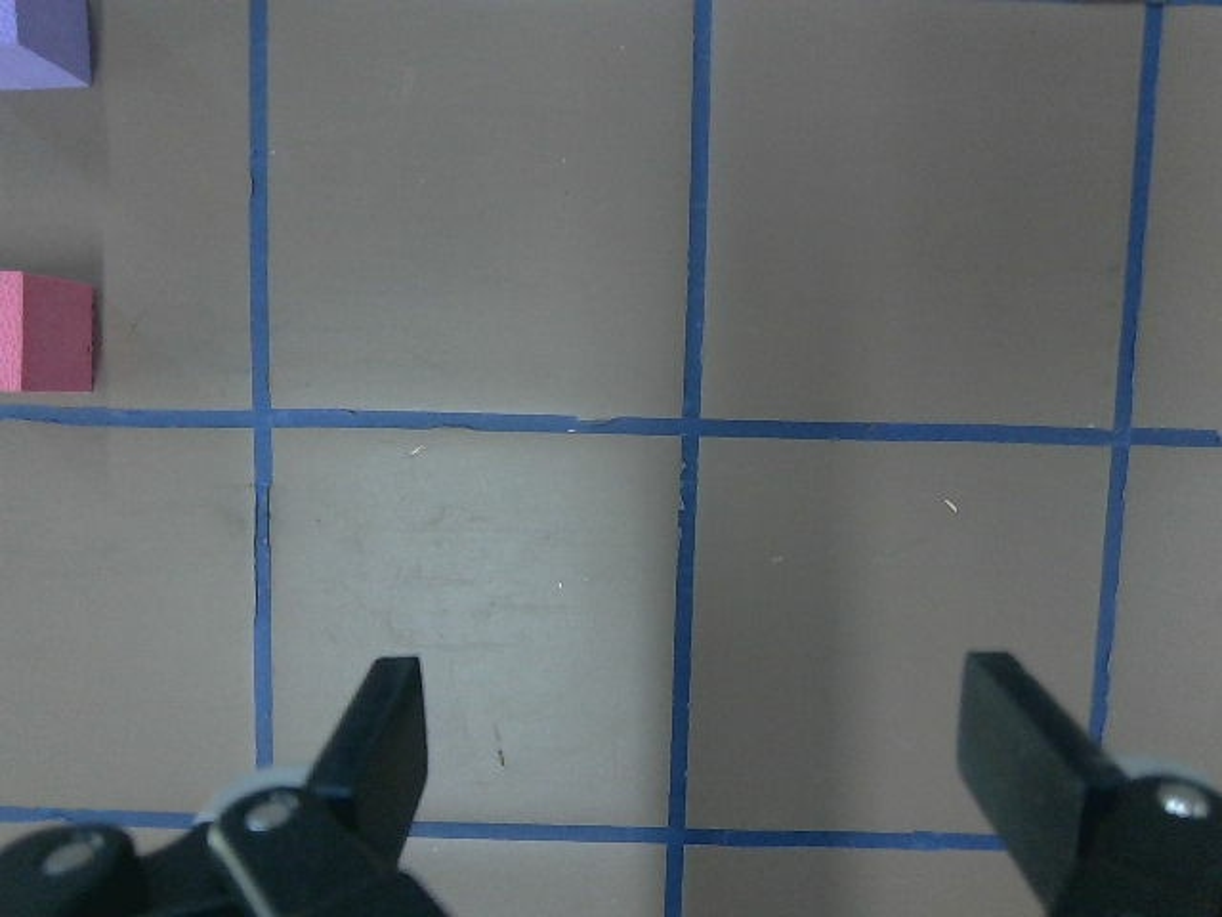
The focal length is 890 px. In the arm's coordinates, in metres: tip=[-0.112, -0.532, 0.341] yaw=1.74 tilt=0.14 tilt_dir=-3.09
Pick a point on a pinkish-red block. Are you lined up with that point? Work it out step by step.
Pinkish-red block: pixel (44, 310)
Spot straight below the gripper: (651, 483)
Gap right in the picture ≈ -0.312 m
Gap up in the picture ≈ 0.096 m
Picture right, in the arm's axes = (cos(yaw), sin(yaw)) = (cos(1.74), sin(1.74)) = (-0.168, 0.986)
Picture up, in the arm's axes = (-sin(yaw), cos(yaw)) = (-0.986, -0.168)
Move = gap right * picture right + gap up * picture up = -0.312 * (-0.168, 0.986) + 0.096 * (-0.986, -0.168) = (-0.042, -0.324) m
Goal = tip + move = (-0.112, -0.532) + (-0.042, -0.324) = (-0.154, -0.856) m
Distance to move = sqrt((-0.042)^2 + (-0.324)^2) = 0.327 m
Lined up (within 0.02 m)? 0.327 >= 0.02, so no
